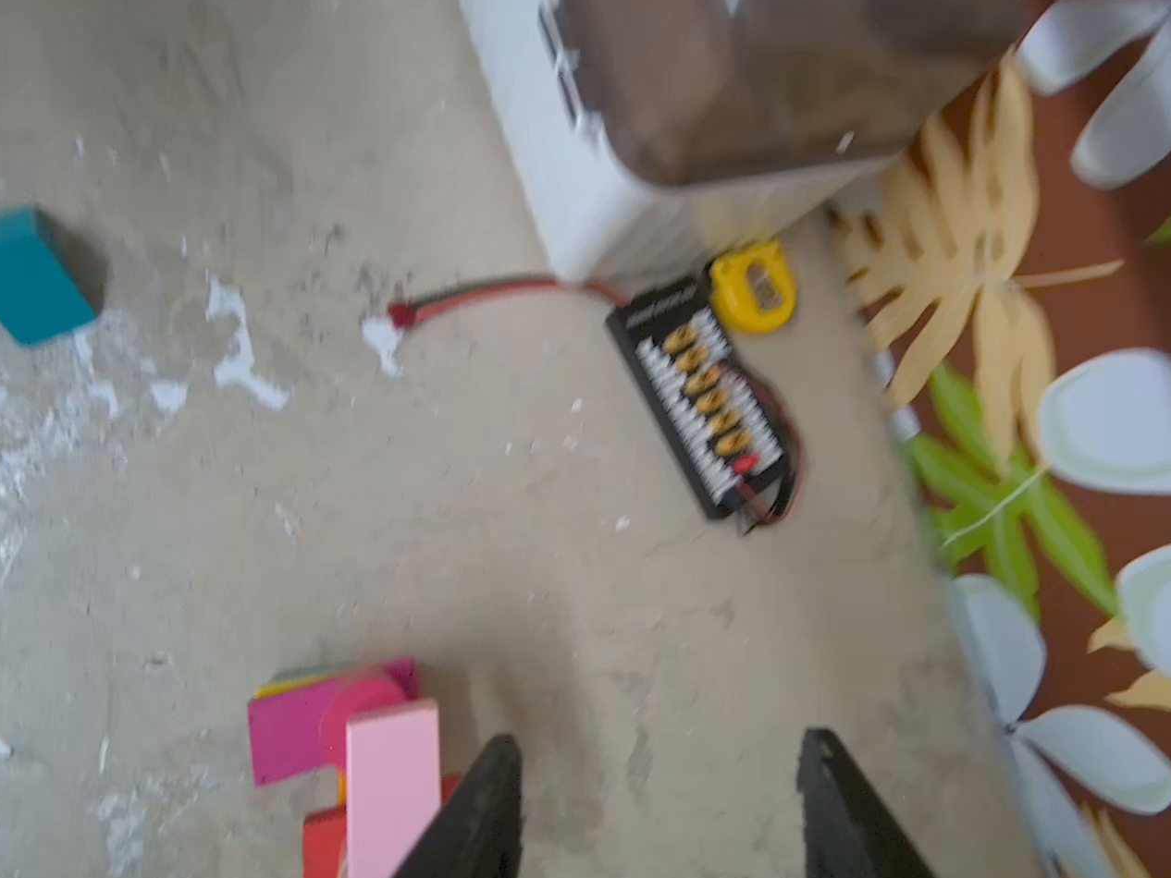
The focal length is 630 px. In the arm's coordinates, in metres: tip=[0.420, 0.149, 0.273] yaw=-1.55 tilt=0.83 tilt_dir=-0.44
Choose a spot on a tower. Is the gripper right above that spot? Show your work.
Tower: at (360, 756)
Going straight down, the gripper lands at: (432, 647)
Error right in the picture ≈ -0.034 m
Error up in the picture ≈ -0.023 m
Picture right, in the arm's axes = (cos(yaw), sin(yaw)) = (cos(-1.55), sin(-1.55)) = (0.021, -1.000)
Picture up, in the arm's axes = (-sin(yaw), cos(yaw)) = (1.000, 0.021)
Move = error right × picture right + error up × picture up = -0.034 × (0.021, -1.000) + (-0.023) × (1.000, 0.021) = (-0.024, 0.034) m
New position = tip + move = (0.420, 0.149) + (-0.024, 0.034) = (0.396, 0.183) m
Distance to move = √((-0.024)² + 0.034²) = 0.042 m
Lined up (within 0.02 m)? 0.042 ≥ 0.02, so no
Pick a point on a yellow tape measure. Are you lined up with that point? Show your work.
Yellow tape measure: at (750, 285)
Going straight down, the gripper lands at: (432, 647)
Error right in the picture ≈ 0.183 m
Error up in the picture ≈ 0.212 m
Picture right, in the arm's axes = (cos(yaw), sin(yaw)) = (cos(-1.55), sin(-1.55)) = (0.021, -1.000)
Picture up, in the arm's axes = (-sin(yaw), cos(yaw)) = (1.000, 0.021)
Move = error right × picture right + error up × picture up = 0.183 × (0.021, -1.000) + 0.212 × (1.000, 0.021) = (0.216, -0.179) m
New position = tip + move = (0.420, 0.149) + (0.216, -0.179) = (0.636, -0.030) m
Distance to move = √(0.216² + (-0.179)²) = 0.281 m
Lined up (within 0.02 m)? 0.281 ≥ 0.02, so no
